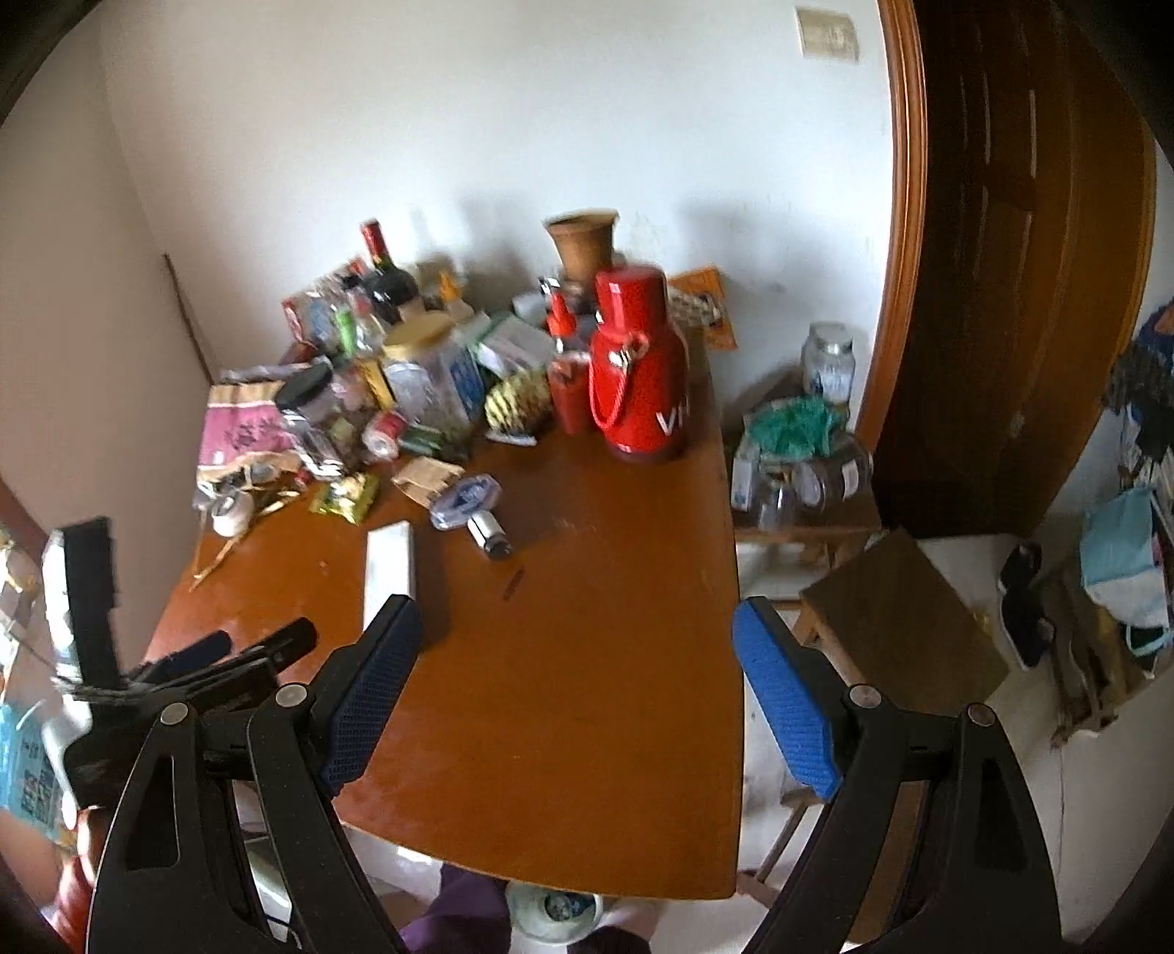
How wide does the red jug measure? Reply in plain English.
Looks like 95 mm.
